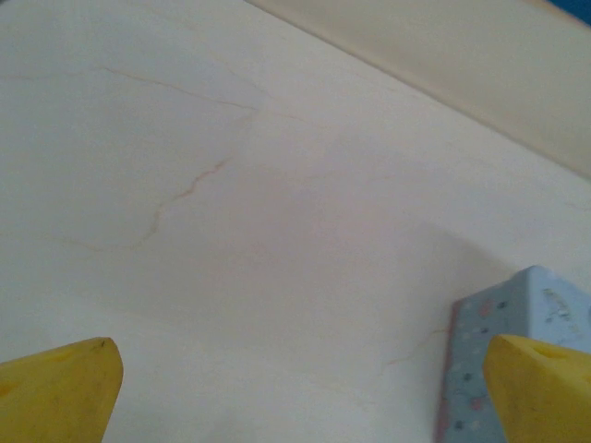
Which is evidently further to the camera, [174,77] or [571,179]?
[571,179]

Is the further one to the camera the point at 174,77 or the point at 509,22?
the point at 509,22

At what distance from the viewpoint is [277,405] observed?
21.4cm

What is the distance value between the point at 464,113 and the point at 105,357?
0.493m

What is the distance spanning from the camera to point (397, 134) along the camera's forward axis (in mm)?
385

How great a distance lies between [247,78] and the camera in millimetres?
344

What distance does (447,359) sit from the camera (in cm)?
27.0

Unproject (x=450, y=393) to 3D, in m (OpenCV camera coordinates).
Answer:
(0.106, 0.119, 0.247)

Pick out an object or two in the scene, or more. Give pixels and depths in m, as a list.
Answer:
- tin box [469,358]: 0.249 m

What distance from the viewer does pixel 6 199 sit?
0.216 meters

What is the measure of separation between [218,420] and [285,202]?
0.158 m

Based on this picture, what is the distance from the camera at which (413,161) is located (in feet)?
1.221

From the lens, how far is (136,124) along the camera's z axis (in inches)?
10.84

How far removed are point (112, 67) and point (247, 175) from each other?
0.467ft

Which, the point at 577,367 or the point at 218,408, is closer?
the point at 577,367

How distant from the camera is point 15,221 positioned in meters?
0.212

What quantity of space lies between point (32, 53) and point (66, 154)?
0.098 m

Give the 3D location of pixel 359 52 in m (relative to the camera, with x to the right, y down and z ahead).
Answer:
(0.078, -0.208, 0.445)
